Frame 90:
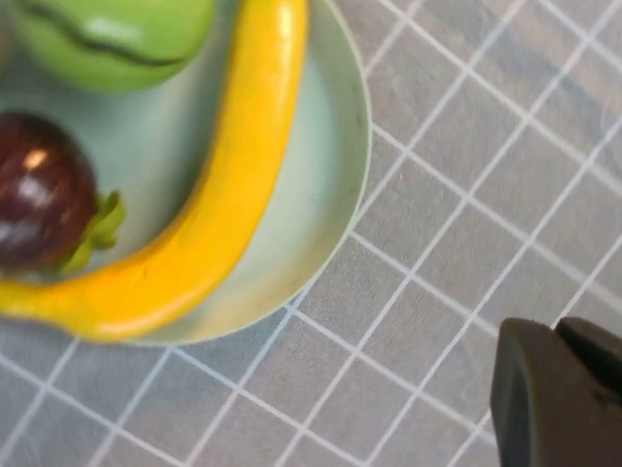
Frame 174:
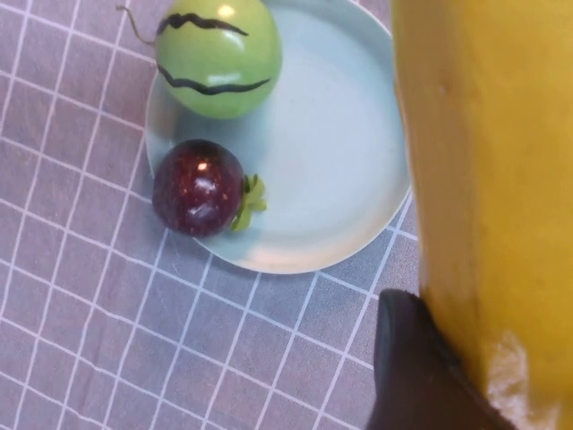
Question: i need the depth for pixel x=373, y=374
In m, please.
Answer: Looks like 0.379 m.

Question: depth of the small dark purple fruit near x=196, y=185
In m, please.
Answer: Roughly 0.329 m from the viewpoint.

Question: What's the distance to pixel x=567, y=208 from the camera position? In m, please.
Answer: It's 0.077 m away.

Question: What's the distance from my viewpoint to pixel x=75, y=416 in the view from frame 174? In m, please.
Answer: Its depth is about 0.450 m.

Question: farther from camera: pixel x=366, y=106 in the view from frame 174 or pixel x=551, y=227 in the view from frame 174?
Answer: My answer is pixel x=366, y=106 in the view from frame 174.

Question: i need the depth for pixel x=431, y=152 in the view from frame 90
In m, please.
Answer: The camera is 0.301 m from pixel x=431, y=152 in the view from frame 90.

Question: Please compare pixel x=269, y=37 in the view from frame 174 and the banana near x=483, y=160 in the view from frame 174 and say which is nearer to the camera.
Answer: It looks like the banana near x=483, y=160 in the view from frame 174 is nearer.

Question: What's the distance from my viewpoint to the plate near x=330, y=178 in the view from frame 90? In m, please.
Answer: It's about 0.295 m away.

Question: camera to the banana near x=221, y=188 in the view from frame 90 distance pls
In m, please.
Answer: Estimated at 0.262 m.

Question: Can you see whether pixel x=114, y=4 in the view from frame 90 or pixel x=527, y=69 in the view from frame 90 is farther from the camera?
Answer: It would be pixel x=527, y=69 in the view from frame 90.

